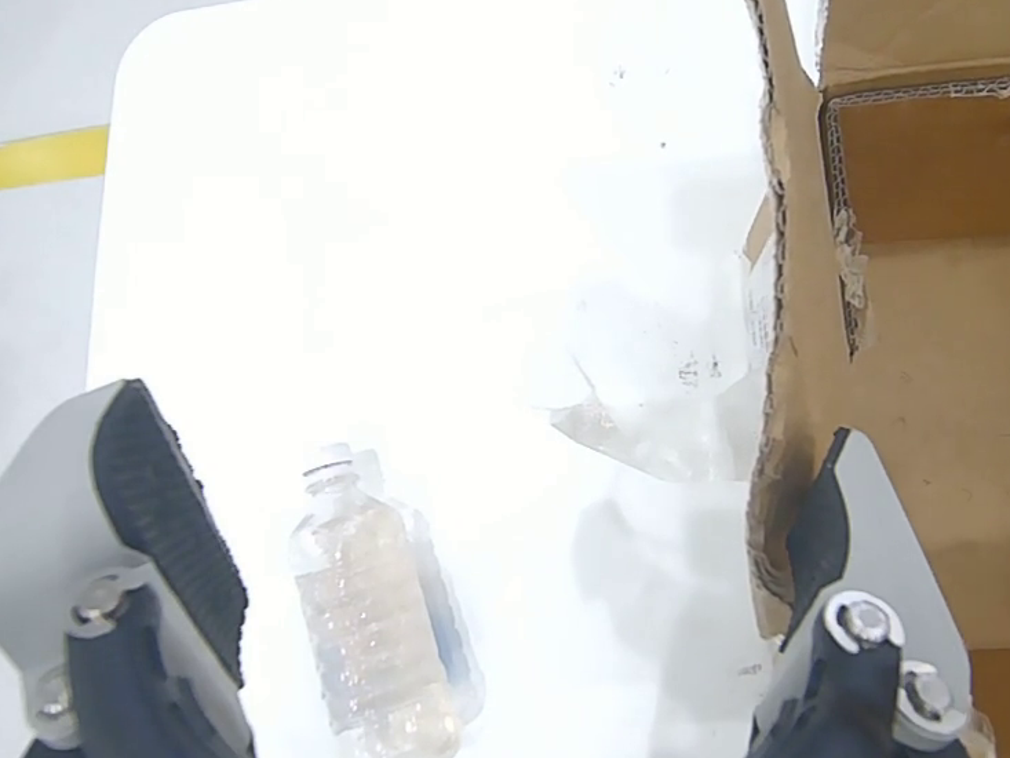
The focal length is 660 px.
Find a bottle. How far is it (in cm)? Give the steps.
Location: (392, 707)
Opposite edges: (308, 630), (425, 598)
Size in pixels = √((425 − 308)² + (630 − 598)²) = 121 px
Actual size ≈ 7.0 cm
Depth = focal length × actual size ÷ size in pixels = 660 × 7.0 ÷ 121 = 38.2 cm
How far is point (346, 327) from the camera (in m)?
0.421
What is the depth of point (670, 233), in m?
0.391
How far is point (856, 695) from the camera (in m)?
0.077
